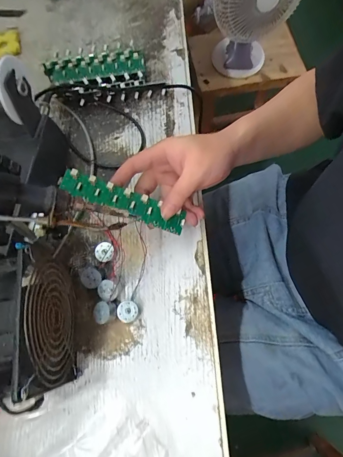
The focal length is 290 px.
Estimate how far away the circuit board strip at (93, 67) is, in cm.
43.6
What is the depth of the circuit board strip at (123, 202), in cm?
31.8
